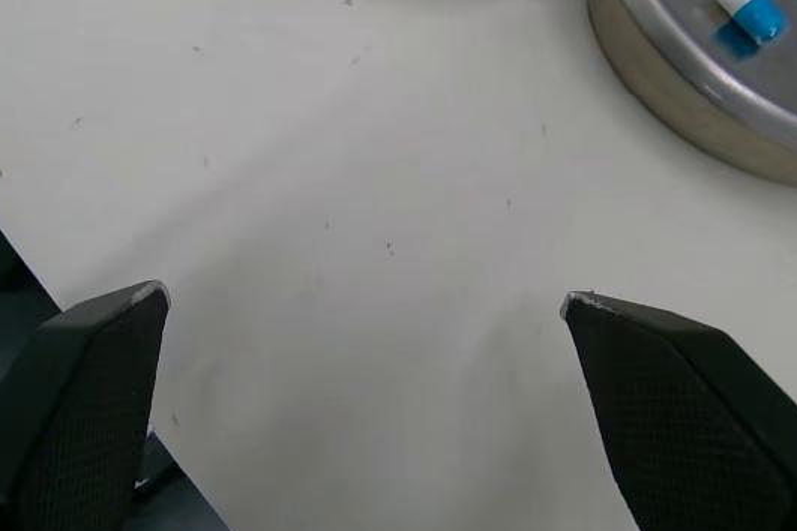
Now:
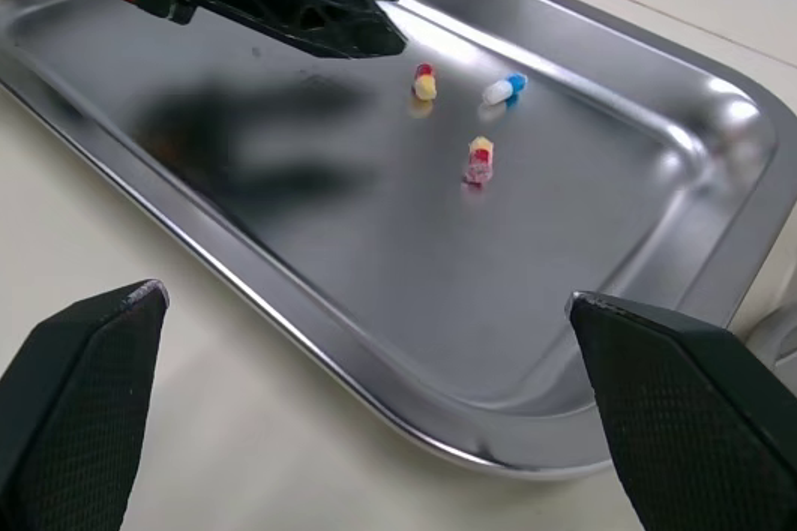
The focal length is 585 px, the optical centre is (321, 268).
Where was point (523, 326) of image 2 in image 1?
out of view
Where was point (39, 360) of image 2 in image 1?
on the gripper
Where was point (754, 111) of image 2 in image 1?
out of view
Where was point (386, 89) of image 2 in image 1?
out of view
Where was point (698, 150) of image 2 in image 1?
out of view
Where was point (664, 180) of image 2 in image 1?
out of view
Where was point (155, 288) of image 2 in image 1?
on the gripper
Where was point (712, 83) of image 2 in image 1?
out of view
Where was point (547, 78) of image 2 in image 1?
out of view
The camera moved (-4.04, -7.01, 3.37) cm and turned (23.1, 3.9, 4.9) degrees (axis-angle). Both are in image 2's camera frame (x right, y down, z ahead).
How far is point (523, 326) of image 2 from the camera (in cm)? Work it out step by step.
Match in image 1: out of view, so can't triangulate
Depth ≈ 17.1 cm
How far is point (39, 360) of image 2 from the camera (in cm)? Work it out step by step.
Match in image 1: it moves with the camera, so can't triangulate
Depth ≈ 6.7 cm
